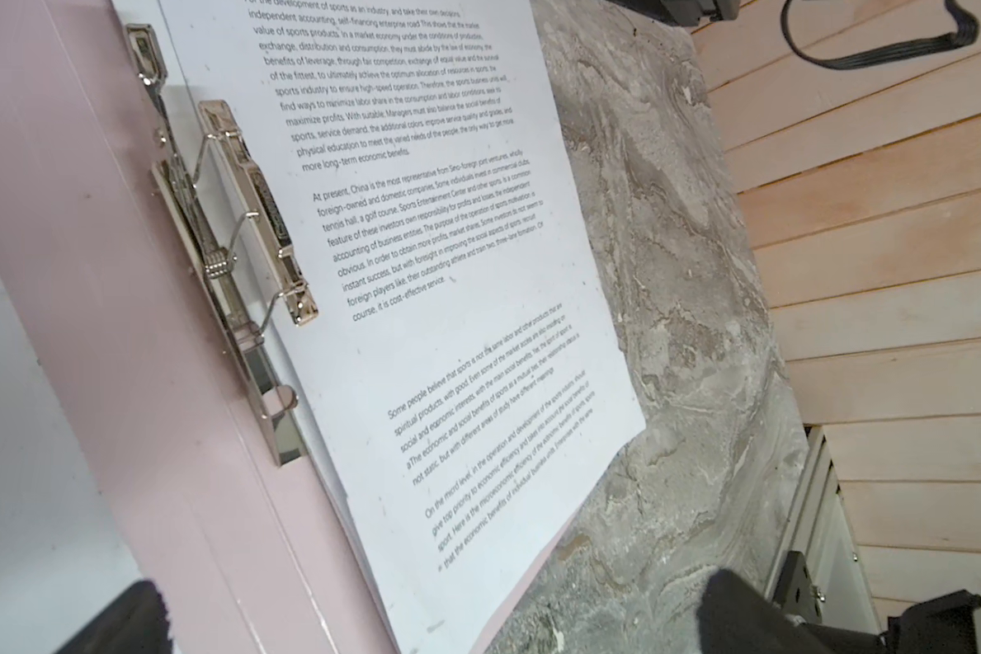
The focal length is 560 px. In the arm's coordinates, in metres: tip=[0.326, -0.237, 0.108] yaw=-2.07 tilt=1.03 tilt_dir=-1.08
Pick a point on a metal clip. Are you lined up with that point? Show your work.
Metal clip: pixel (246, 225)
Where the gripper would land, going straight down: (207, 564)
Error right in the image ≈ -0.006 m, ignoring height (the point only appears right of the landing spot because of the viewpoint)
Error up in the image ≈ 0.091 m
Image right, in the arm's axes = (cos(yaw), sin(yaw)) = (cos(-2.07), sin(-2.07)) = (-0.479, -0.878)
Image up, in the arm's axes = (-sin(yaw), cos(yaw)) = (0.878, -0.479)
Move = error right × image right + error up × image up = -0.006 × (-0.479, -0.878) + 0.091 × (0.878, -0.479) = (0.083, -0.038) m
Target = tip + move = (0.326, -0.237) + (0.083, -0.038) = (0.409, -0.275) m
Distance to move = √(0.083² + (-0.038)²) = 0.091 m
Lined up (within 0.02 m)? 0.091 ≥ 0.02, so no
